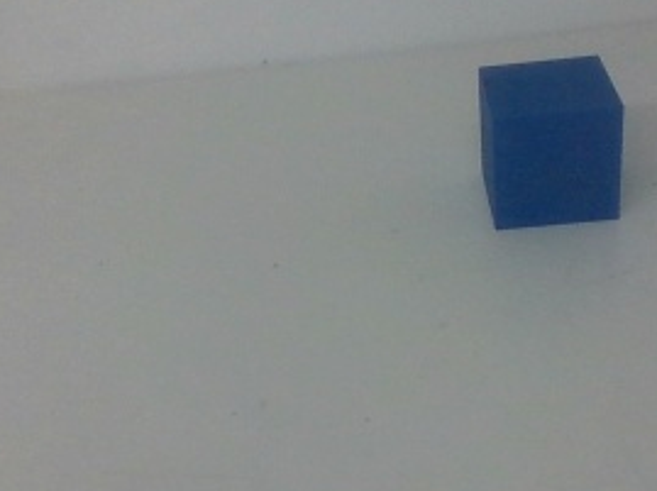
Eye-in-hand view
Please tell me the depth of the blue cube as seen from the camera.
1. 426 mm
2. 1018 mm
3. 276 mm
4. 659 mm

1.

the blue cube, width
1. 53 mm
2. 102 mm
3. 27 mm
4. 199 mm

1.

